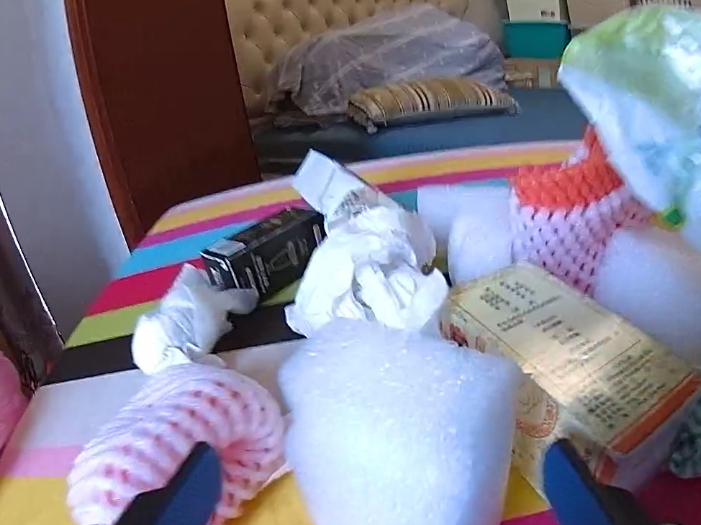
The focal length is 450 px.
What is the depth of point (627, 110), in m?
0.104
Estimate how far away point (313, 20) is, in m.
1.805
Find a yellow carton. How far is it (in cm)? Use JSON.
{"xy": [580, 359], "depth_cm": 13.3}
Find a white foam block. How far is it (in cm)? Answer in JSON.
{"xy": [397, 454], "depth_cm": 9.7}
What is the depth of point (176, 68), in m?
0.579
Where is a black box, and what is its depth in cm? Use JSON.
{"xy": [263, 250], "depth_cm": 27.6}
